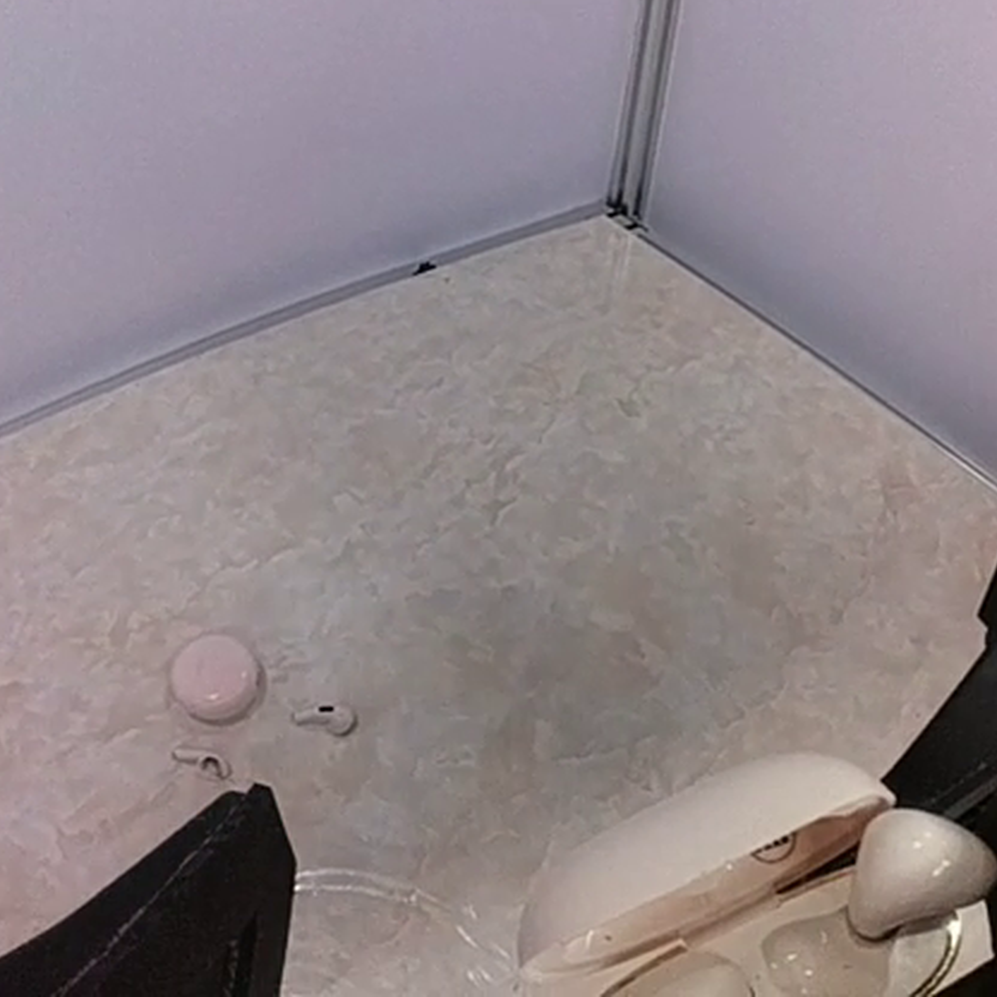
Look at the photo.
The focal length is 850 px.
If every pixel's y were replaced by height minus y, which side would the charging case at (727, 863) land on, left or right? Answer: Right.
To tow the tiny white earbud at (923, 866) closer to the centre of the photo, which side of it should the rope be tied to, right or left? Answer: Left.
